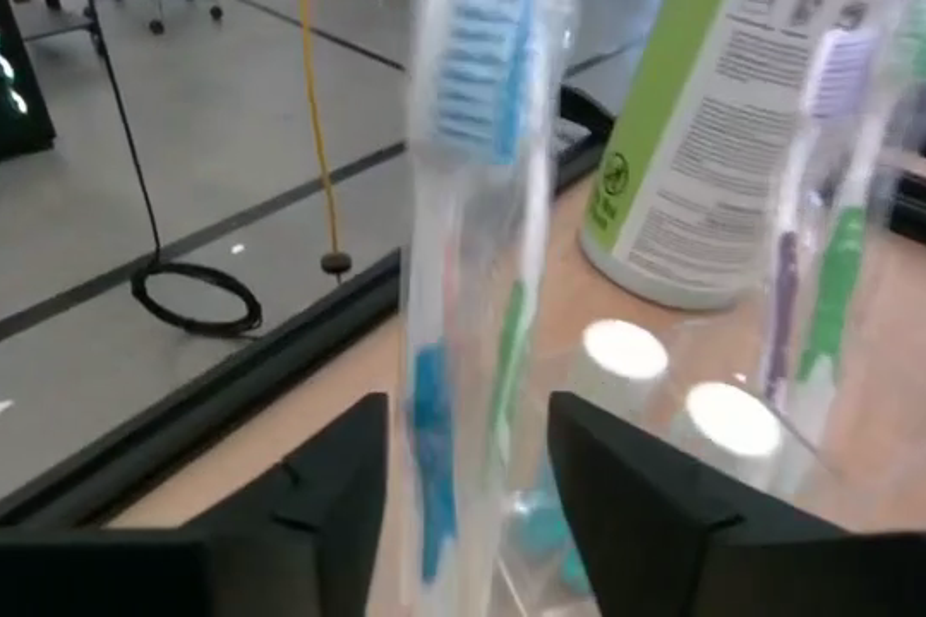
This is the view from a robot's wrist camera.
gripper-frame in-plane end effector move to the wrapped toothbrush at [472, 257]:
0.2 centimeters right / 2.5 centimeters up
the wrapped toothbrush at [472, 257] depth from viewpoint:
12.1 centimeters
